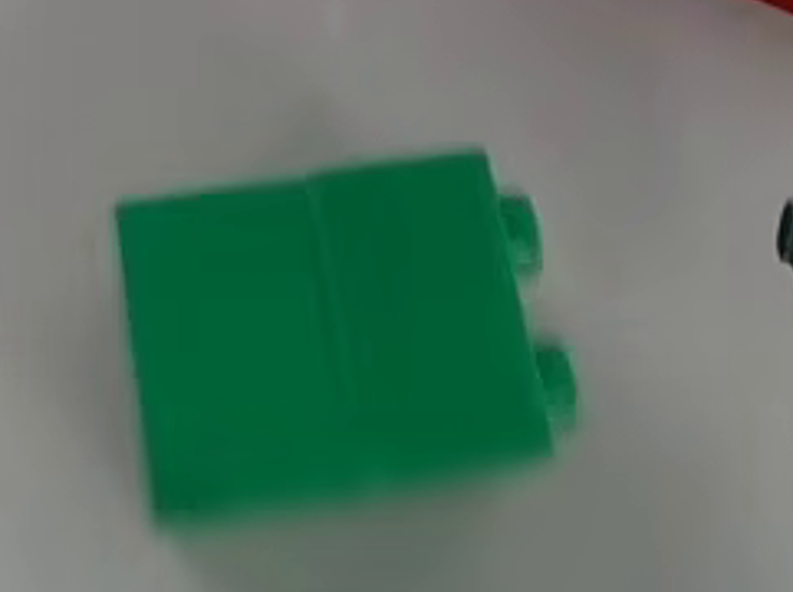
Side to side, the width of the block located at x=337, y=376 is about 3.7 cm.
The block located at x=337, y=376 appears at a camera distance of 12.1 cm.
